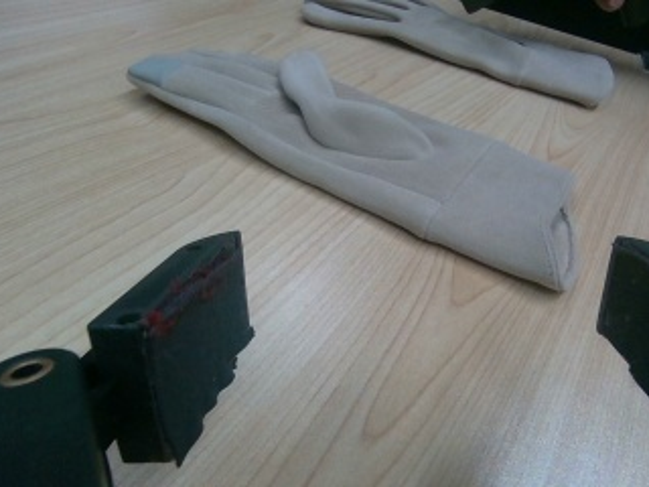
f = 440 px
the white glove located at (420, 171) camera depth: 8.3in
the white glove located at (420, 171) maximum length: 9.1in
